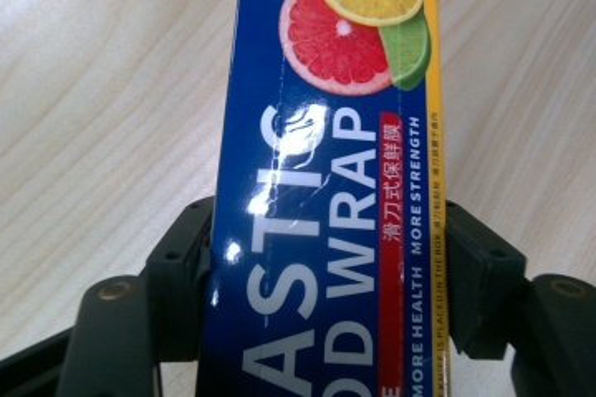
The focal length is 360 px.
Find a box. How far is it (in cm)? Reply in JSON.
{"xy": [326, 313], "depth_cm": 7.7}
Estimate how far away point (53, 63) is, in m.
0.131
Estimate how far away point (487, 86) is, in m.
0.150
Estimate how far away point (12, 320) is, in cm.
11.4
